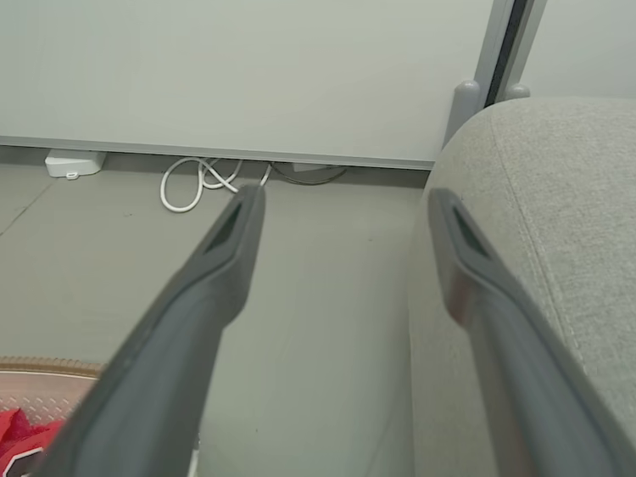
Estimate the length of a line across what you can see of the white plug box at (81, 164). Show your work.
True size ≈ 10.1 cm
Edges: (45, 163), (101, 166)
Size in the image = √((101 - 45)² + (166 - 163)²) = 56 px
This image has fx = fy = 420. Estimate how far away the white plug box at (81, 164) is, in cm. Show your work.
Depth = focal length · true size / size in the image = 420 · 10.1 / 56 = 75.8 cm
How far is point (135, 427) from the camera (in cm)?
5.5
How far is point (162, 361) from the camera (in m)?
0.063
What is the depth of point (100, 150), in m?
0.772
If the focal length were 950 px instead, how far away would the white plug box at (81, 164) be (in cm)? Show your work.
Depth = focal length · true size / size in the image = 950 · 10.1 / 56 = 171.3 cm
